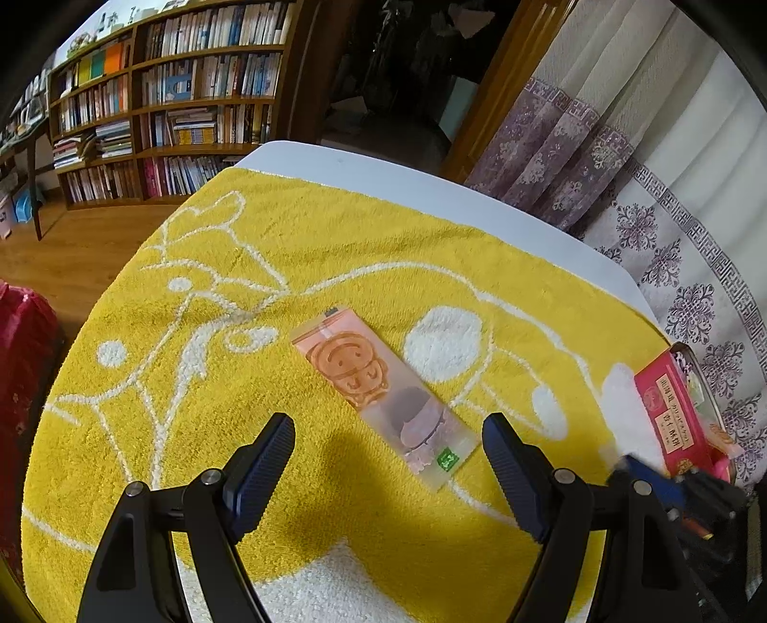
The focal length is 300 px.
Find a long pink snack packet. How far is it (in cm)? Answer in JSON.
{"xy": [379, 388], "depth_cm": 15.1}
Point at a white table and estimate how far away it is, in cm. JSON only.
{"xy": [528, 225], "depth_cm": 40.6}
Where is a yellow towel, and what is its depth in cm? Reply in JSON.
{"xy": [240, 384], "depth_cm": 14.1}
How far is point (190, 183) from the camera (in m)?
1.106
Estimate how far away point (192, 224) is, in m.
0.200
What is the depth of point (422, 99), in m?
2.840
